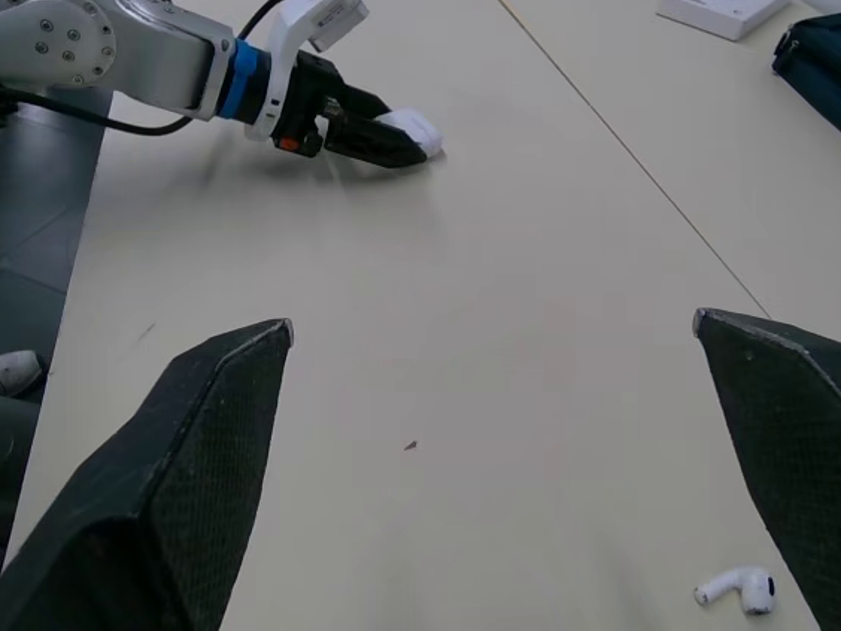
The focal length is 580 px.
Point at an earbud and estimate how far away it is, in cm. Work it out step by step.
Position in the image: (753, 582)
Edge pixels: (695, 590), (774, 590)
Apparent size = 774 - 695 = 79 px
Actual size: about 3.3 cm
Depth = focal length * actual size / apparent size = 580 * 3.3 / 79 = 24.2 cm
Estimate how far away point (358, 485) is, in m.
0.255
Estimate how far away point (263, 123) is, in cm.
36.5
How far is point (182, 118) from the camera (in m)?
0.412
